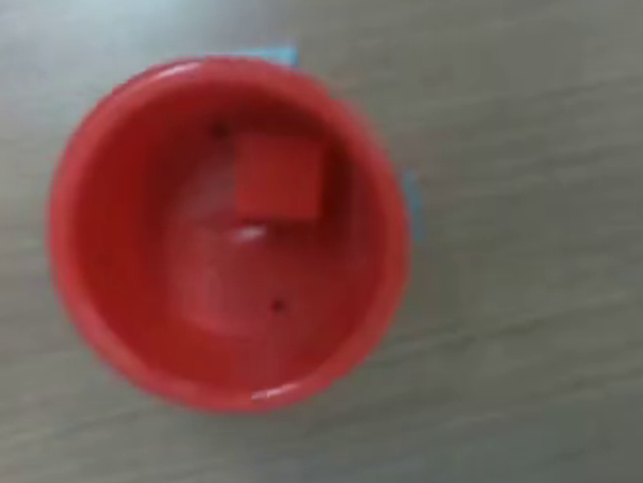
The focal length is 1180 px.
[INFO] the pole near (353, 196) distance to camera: Not in this picture.
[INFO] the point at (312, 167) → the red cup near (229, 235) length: 46 millimeters.
